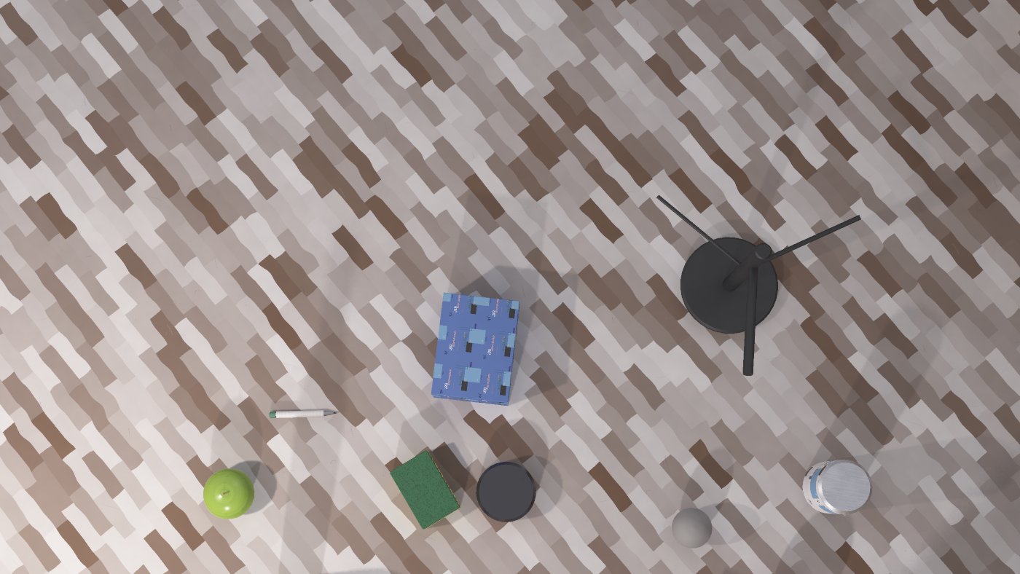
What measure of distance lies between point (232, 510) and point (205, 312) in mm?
299

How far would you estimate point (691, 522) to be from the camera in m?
1.907

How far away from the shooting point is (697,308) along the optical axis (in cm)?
199.5

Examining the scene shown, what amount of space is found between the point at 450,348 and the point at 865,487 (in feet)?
1.978

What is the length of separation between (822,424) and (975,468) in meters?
0.228

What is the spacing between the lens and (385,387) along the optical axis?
1992 mm

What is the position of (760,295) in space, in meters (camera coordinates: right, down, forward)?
(0.367, 0.012, 1.998)

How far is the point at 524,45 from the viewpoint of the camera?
2.071 meters

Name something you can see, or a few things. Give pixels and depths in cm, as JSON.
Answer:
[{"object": "sponge", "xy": [425, 489], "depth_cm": 193.2}, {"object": "can", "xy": [505, 492], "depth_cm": 193.4}]

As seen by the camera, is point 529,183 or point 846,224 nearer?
point 846,224

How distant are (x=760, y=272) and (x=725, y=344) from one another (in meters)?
0.118

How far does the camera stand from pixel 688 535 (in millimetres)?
1906

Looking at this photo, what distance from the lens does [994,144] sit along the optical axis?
6.713 ft

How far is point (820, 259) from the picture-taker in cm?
202.0

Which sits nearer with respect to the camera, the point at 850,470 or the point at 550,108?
the point at 850,470

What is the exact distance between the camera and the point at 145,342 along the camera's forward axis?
6.571 feet

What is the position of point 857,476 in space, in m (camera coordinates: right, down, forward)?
(0.474, 0.258, 1.862)
